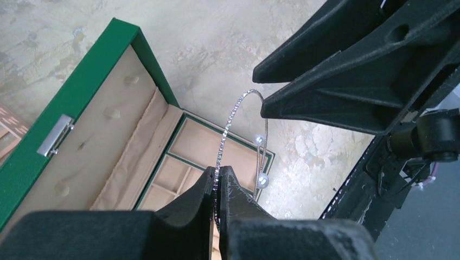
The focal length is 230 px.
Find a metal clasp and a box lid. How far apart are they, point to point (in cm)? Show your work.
Metal clasp: pixel (64, 125), depth ≈ 17.1 cm
Box lid: pixel (23, 167), depth ≈ 16.2 cm
Gap in the image plane ≈ 3.8 cm
Depth gap = 17.1 - 16.2 = 0.9 cm
Total distance = √(gap in the image plane² + depth gap²) = √(3.8² + 0.9²) = 3.9 cm
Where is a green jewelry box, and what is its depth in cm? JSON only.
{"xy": [115, 151], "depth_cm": 27.4}
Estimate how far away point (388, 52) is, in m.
0.112
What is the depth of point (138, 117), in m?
0.294
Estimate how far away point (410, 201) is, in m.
0.488
